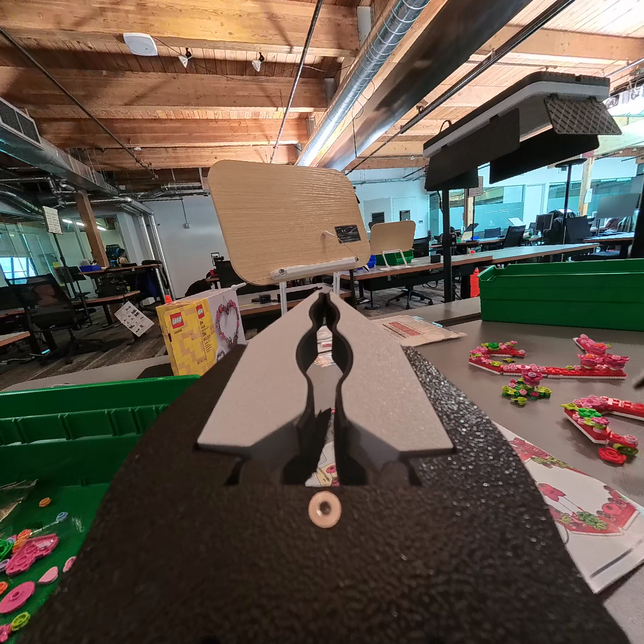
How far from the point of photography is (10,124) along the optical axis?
9.510 ft

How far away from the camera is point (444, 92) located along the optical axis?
410.8cm

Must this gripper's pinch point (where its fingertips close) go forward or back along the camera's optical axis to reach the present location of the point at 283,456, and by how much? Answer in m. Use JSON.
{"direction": "back", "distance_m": 0.081}

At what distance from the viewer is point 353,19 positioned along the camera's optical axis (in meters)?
2.937

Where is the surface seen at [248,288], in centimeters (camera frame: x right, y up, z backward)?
(-77.9, 35.0, -285.9)

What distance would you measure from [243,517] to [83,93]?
209.67 inches

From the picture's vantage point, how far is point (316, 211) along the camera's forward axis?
58.5cm

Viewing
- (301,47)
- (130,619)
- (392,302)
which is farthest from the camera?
(392,302)

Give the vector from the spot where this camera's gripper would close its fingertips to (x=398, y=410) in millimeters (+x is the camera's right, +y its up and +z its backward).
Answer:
(20, -39, 79)

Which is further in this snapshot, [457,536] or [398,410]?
[398,410]

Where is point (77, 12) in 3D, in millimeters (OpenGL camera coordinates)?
(-2117, 2680, -2341)

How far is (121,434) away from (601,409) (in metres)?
0.478

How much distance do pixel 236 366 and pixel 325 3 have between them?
4.318m

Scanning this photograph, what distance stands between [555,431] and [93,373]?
2.547ft

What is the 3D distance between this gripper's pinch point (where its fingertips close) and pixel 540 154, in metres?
0.773

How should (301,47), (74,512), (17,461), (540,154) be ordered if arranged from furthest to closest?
(301,47) → (540,154) → (17,461) → (74,512)

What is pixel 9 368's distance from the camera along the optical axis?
3.404m

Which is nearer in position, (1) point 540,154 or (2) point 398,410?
(2) point 398,410

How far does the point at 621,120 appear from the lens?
4.718 m

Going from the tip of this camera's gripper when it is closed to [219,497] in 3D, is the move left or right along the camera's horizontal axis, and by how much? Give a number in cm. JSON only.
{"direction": "left", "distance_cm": 2.0}

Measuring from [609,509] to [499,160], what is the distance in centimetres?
79.5

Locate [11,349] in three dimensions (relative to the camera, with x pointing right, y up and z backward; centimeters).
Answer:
(-484.1, -42.1, -420.9)

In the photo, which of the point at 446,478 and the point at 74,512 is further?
the point at 74,512

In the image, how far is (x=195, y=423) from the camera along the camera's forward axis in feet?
0.227

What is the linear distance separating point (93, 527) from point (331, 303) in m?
0.098

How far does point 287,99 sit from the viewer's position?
3990 millimetres

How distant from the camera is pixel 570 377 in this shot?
0.351 meters
